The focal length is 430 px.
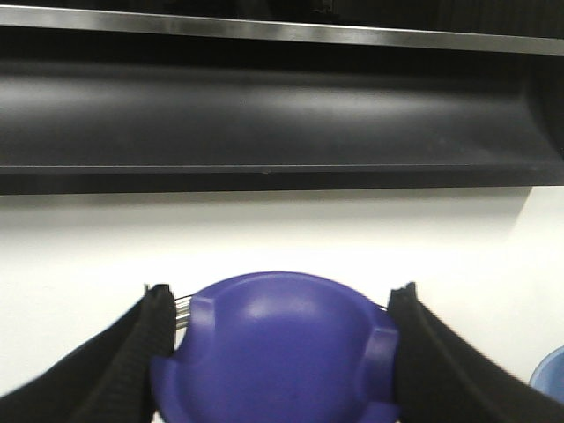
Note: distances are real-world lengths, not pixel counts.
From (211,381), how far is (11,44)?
335 millimetres

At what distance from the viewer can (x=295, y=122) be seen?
1.262 ft

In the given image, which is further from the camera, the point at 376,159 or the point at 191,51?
the point at 376,159

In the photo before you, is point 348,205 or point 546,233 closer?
point 348,205

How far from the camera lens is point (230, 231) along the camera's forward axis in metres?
0.43

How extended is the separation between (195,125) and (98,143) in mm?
77

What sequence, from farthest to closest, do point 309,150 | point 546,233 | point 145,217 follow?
point 546,233 → point 145,217 → point 309,150

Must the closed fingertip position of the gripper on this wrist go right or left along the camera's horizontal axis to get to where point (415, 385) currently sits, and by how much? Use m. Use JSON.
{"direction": "right", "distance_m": 0.029}

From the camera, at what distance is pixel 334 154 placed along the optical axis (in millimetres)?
384

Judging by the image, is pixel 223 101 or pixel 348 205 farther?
pixel 348 205

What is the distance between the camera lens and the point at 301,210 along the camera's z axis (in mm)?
443

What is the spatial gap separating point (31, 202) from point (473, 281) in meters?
0.46

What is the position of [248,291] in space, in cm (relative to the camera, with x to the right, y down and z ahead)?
(-1.0, 2.8, 12.3)

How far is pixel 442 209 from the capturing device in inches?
18.75

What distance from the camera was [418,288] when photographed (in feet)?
1.58

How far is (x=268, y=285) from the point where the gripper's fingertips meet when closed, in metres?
0.01

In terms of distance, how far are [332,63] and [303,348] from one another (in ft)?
1.07

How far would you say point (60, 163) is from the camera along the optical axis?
1.093 feet

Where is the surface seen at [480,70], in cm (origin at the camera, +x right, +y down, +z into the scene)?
(19.4, -12.1, 43.0)

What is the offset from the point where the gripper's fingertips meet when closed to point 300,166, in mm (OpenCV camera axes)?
(16, -57, 250)

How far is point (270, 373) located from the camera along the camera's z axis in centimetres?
11.1

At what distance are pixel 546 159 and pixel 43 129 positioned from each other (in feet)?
1.47

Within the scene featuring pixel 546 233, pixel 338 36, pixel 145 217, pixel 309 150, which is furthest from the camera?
pixel 546 233

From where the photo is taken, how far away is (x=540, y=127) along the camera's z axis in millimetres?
436

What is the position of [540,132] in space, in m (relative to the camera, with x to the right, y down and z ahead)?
(0.256, -0.061, 0.435)

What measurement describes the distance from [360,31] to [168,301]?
301 mm

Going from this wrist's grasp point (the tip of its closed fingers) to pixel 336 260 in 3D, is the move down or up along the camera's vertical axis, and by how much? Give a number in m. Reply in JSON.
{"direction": "down", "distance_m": 0.037}
